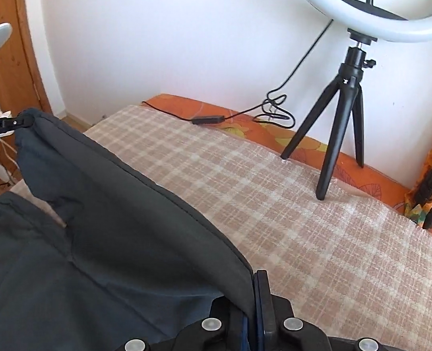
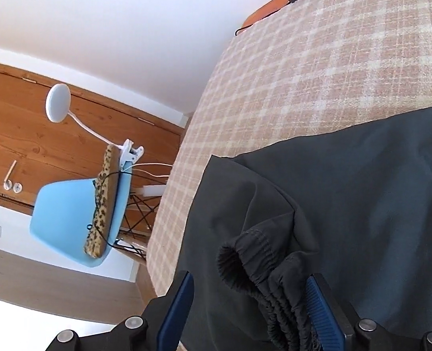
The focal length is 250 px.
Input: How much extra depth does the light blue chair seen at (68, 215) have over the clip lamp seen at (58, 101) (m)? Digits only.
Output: 0.431
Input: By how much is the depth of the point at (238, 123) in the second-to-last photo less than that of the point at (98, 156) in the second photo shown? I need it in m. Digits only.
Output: 0.846
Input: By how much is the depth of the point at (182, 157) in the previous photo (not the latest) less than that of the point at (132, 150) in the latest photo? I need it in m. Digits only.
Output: 0.419
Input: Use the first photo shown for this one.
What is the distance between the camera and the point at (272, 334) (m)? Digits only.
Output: 0.064
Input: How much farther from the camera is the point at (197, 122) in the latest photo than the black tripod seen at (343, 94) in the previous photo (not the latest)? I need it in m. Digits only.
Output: 0.214
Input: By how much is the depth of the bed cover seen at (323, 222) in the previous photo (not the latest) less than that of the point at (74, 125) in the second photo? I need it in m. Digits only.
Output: 1.000
